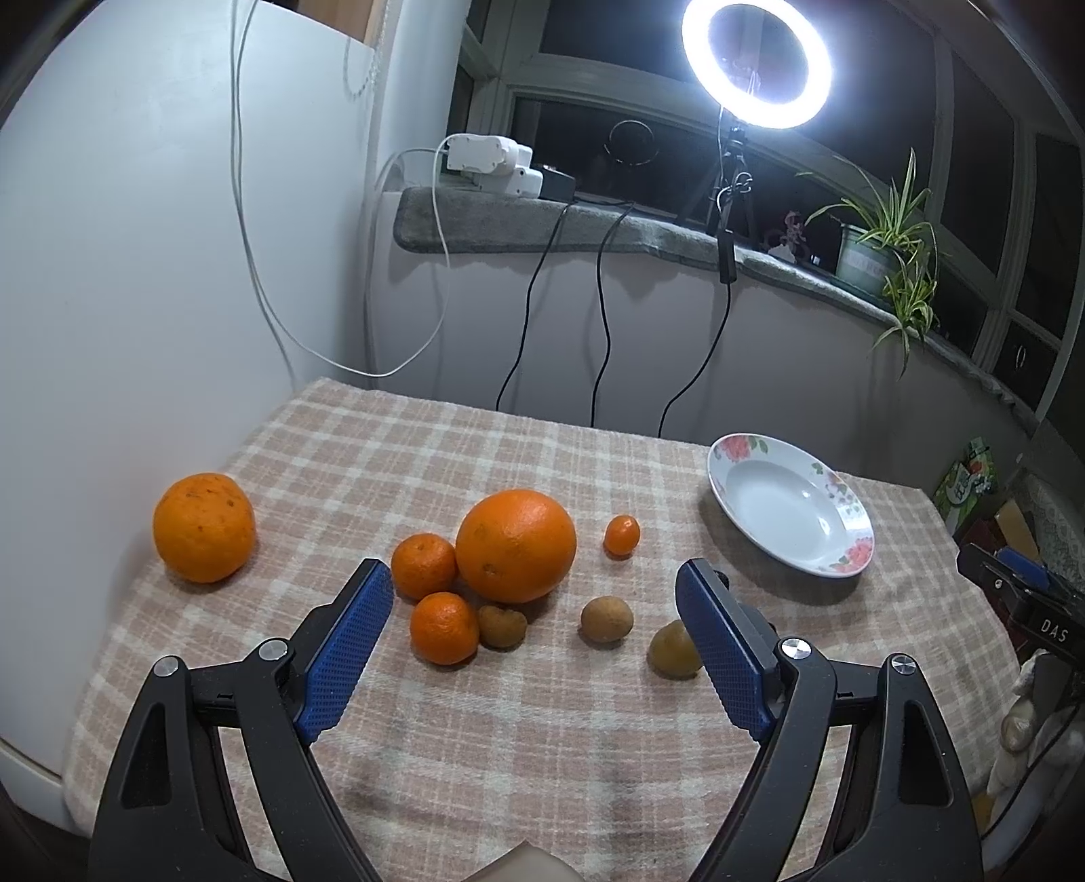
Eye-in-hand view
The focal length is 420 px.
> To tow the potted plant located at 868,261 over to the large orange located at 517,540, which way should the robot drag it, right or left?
Left.
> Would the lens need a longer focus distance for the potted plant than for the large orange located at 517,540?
Yes.
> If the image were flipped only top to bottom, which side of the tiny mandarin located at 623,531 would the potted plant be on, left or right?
Right.
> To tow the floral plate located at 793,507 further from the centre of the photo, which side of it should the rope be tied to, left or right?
Right.
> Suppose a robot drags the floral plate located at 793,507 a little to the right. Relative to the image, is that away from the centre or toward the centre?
Away from the centre.
